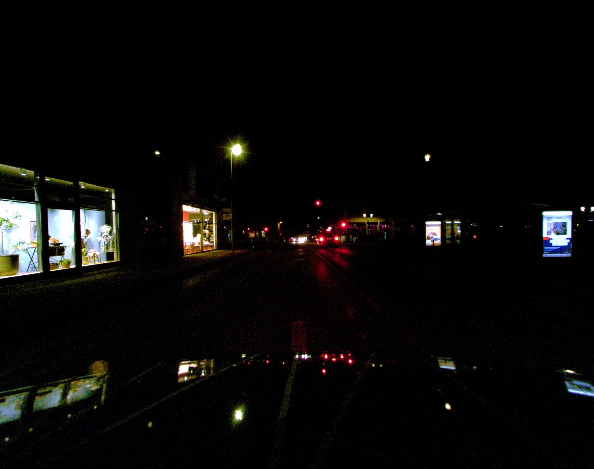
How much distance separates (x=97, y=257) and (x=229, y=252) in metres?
10.8

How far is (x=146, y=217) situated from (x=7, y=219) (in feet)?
24.9

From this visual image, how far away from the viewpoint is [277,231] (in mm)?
65324

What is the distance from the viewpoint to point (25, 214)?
764cm

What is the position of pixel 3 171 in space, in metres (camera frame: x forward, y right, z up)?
(7.06, -8.92, 1.90)

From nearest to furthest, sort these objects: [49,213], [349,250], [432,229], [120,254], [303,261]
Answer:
[49,213]
[120,254]
[303,261]
[432,229]
[349,250]

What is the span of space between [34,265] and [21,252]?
0.92m

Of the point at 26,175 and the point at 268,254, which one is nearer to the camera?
the point at 26,175

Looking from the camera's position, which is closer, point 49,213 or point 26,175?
point 26,175

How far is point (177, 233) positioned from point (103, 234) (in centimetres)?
507

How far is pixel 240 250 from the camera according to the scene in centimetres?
2248

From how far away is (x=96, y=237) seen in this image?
1013cm

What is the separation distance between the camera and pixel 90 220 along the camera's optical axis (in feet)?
32.5

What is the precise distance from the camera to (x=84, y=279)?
8.07m

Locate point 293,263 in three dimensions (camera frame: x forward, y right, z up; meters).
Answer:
(13.10, -0.18, -1.66)

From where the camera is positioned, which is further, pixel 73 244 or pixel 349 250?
pixel 349 250

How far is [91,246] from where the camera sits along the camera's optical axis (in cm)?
989

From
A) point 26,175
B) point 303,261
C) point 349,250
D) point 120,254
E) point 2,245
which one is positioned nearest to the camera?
point 2,245

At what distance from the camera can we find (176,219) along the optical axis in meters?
14.8

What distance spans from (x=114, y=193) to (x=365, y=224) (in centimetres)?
3442

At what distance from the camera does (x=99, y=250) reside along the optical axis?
33.5 ft

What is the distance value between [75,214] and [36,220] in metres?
1.03

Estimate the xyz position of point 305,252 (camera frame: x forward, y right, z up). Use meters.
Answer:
(20.54, 0.80, -1.60)
